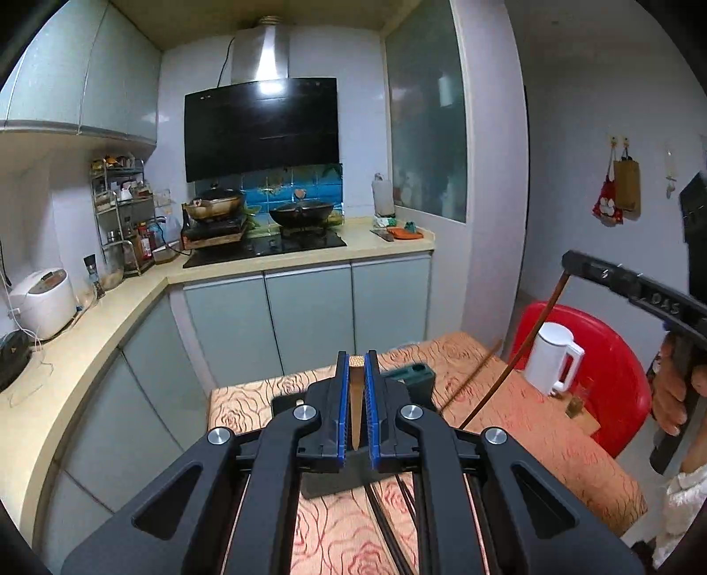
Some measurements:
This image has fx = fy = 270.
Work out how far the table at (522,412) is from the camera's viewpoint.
42.4 cm
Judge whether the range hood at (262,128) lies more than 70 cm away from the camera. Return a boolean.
True
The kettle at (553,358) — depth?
65.9 cm
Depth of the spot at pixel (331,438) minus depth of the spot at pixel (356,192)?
-149.2 cm
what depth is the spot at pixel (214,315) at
106.4 cm
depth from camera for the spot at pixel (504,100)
71.9 cm
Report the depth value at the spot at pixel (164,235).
120.6 cm
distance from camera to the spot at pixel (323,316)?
120.0 cm
